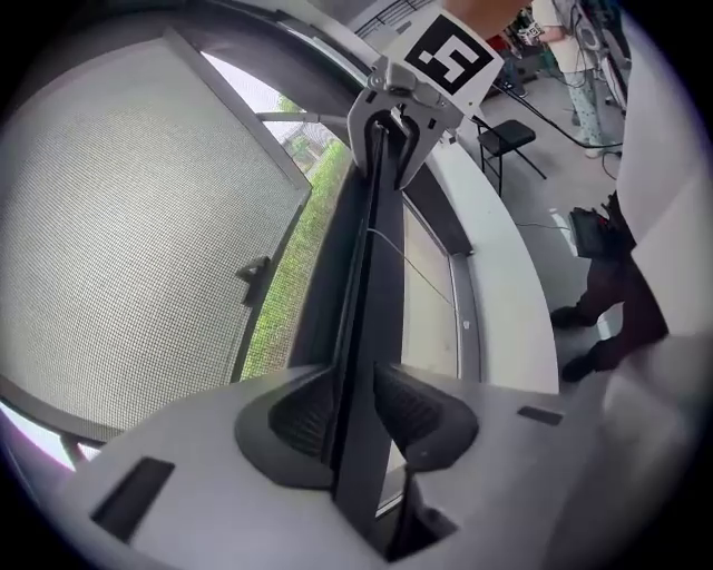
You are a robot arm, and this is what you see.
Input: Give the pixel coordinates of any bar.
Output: [367, 324]
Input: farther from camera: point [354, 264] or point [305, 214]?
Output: point [305, 214]
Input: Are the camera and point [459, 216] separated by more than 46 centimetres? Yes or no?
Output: yes
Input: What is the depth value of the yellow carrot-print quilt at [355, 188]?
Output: yellow carrot-print quilt not found
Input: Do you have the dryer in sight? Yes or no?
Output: no
